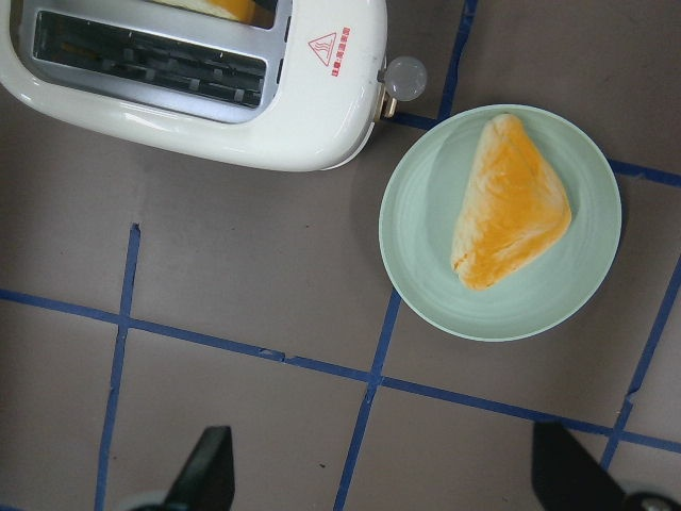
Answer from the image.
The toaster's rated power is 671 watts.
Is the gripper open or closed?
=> The gripper is open, with its two dark fingers spread wide apart.
Can you tell me how I should move the hand, sideways, vertically and forward or back, to get to the green plate located at <426, 266>, in cm?
=> 6.1 to the right, 2.3 up, 27.9 forward
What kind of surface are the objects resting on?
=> They are on a flat brownish-grey surface marked with a grid of blue tape lines.
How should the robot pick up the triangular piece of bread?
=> Grip it gently to avoid squashing it.
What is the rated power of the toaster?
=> The toaster is rated at 671 watts.
